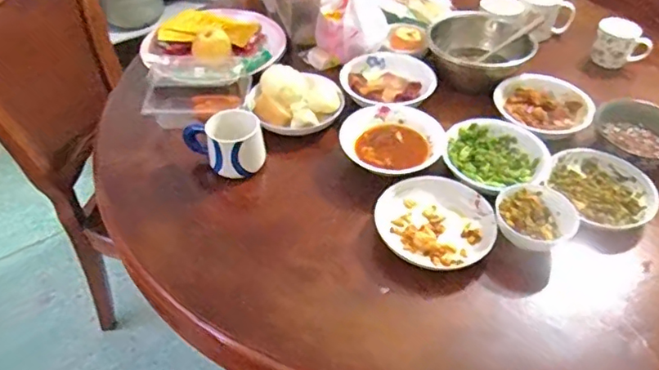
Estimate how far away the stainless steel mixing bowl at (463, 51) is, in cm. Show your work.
Edges: (427, 46), (538, 46)
Physical size ≈ 22.1 cm
Size in the image = 538 - 427 = 111 px
Focal length ≈ 560 px
Depth = focal length × physical size / size in the image = 560 × 22.1 / 111 = 111.5 cm
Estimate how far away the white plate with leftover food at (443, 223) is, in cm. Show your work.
Edges: (374, 223), (496, 223)
Physical size ≈ 19.0 cm
Size in the image = 496 - 374 = 122 px
Depth = focal length × physical size / size in the image = 560 × 19.0 / 122 = 87.2 cm
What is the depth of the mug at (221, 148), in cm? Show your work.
Edges: (185, 143), (265, 143)
Physical size ≈ 13.0 cm
Size in the image = 265 - 185 = 80 px
Depth = focal length × physical size / size in the image = 560 × 13.0 / 80 = 91.0 cm
